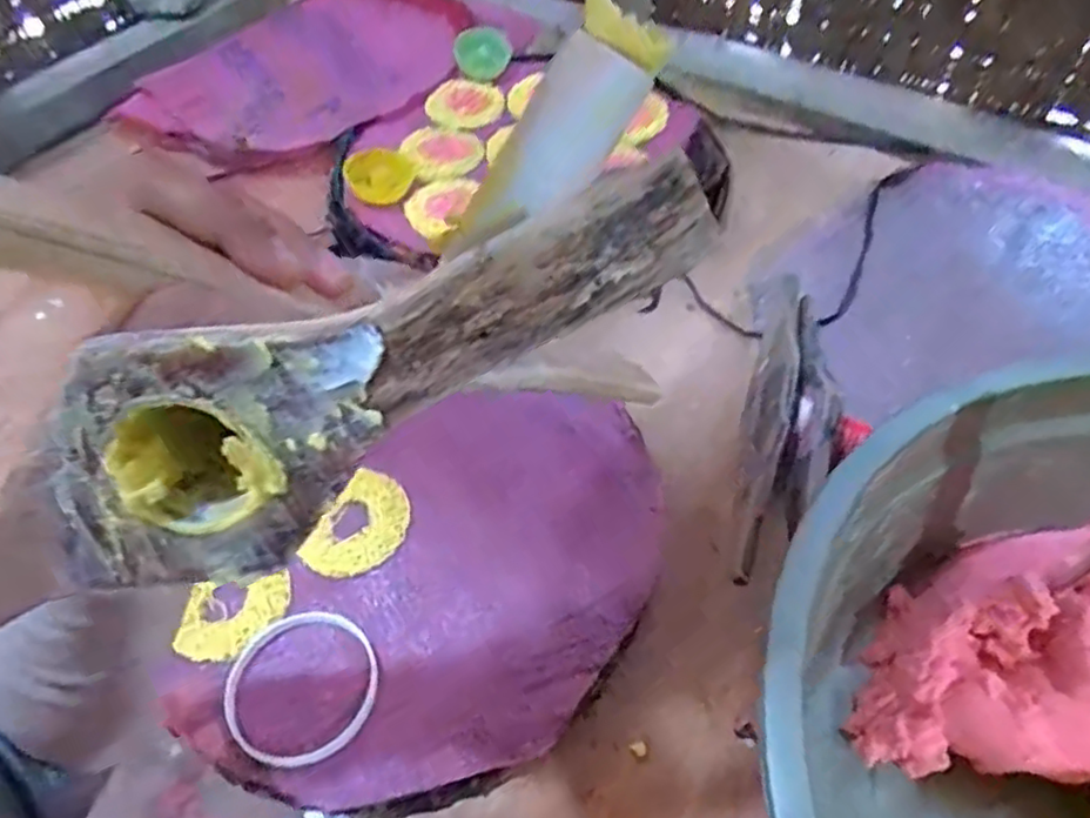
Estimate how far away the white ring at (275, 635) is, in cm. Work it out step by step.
Endpoints: (299, 613), (299, 768)
Actual span ≈ 9.5 cm
Span in the image = 768 − 613 = 155 px
Focal length ≈ 740 px
Depth = focal length × actual span ÷ span in the image = 740 × 9.5 ÷ 155 = 45.4 cm
